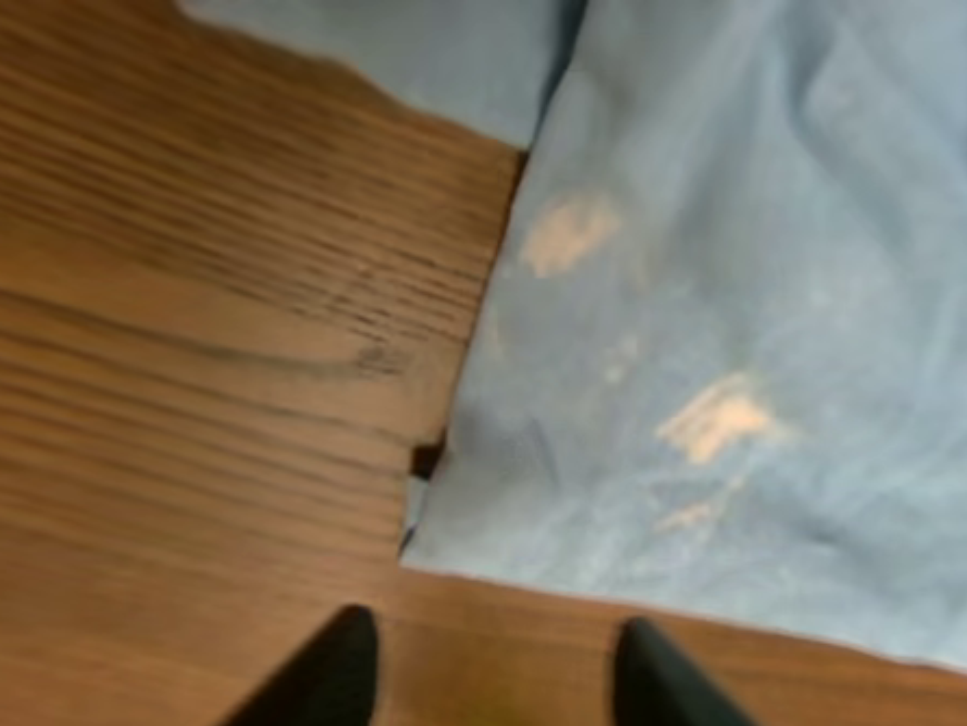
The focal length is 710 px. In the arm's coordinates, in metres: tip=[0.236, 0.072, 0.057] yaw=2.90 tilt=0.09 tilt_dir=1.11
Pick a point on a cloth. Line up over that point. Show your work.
Cloth: at (824, 422)
Going straight down, the gripper lands at: (503, 394)
Error right in the image ≈ 0.069 m
Error up in the image ≈ -0.006 m
Image right, in the arm's axes = (cos(yaw), sin(yaw)) = (cos(2.90), sin(2.90)) = (-0.971, 0.239)
Image up, in the arm's axes = (-sin(yaw), cos(yaw)) = (-0.239, -0.971)
Move = error right × image right + error up × image up = 0.069 × (-0.971, 0.239) + (-0.006) × (-0.239, -0.971) = (-0.066, 0.022) m
Target = tip + move = (0.236, 0.072) + (-0.066, 0.022) = (0.170, 0.094) m
Length of the move = √((-0.066)² + 0.022²) = 0.070 m
Lined up before the move (within 0.02 m)? 0.070 ≥ 0.02, so no
